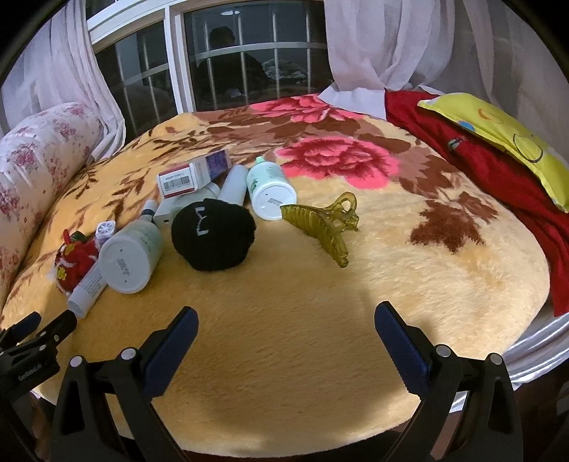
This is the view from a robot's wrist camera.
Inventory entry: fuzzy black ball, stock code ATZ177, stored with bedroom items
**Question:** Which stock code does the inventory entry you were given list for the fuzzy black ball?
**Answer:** The stock code listed is ATZ177.

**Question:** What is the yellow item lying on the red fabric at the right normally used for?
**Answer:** Resting or leaning on, as a cushion

**Question:** Estimate depth: the carton at column 194, row 174. Tell me briefly.
**Answer:** Depth: 19.7 cm.

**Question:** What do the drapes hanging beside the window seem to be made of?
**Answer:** Thin, sheer fabric

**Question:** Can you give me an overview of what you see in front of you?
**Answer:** A tan surface covered with a floral-patterned fabric fills most of the view, with a group of small items on it, including pale containers, a box, a fuzzy black ball and a shiny yellow-green object. Behind it are a window with white frames and pale curtains, and a yellow cushion lies on red fabric at the right. Black gripper fingers show along the bottom edge.

